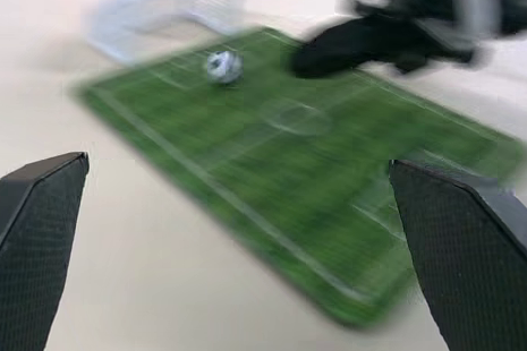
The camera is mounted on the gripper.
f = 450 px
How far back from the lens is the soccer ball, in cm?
31.8 centimeters.
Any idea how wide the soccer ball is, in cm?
2.7 centimeters.
